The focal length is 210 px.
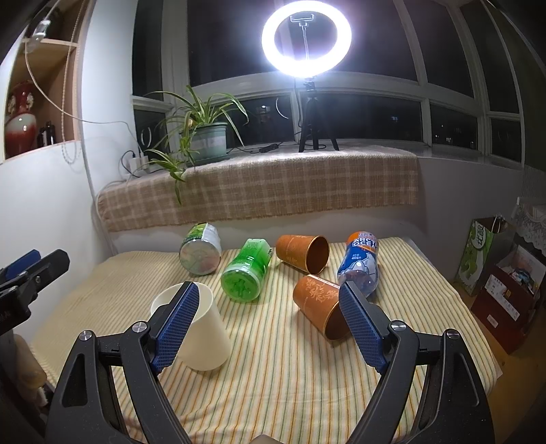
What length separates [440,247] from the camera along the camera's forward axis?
0.516 m

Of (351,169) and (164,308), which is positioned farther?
(351,169)

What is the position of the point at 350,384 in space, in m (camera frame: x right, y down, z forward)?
(0.092, 0.177, 0.174)

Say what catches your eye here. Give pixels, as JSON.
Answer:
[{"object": "ring light", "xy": [306, 38]}]

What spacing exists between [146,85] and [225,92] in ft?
1.553

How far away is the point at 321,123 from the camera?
0.505m

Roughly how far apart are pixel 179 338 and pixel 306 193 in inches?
16.91

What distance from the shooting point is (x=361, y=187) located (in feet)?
1.498

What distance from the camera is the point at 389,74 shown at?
0.918 m

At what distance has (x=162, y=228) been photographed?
0.538 m

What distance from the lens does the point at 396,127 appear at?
1063mm

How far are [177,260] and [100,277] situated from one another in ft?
0.789

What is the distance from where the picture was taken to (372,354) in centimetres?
6.7

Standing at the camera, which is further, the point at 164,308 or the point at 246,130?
the point at 246,130

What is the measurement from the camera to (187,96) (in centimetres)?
103.1

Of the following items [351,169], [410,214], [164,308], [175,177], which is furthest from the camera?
[410,214]

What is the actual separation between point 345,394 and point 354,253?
0.691 ft

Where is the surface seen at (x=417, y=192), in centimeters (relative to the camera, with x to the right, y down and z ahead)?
(37.8, -8.9, 43.1)
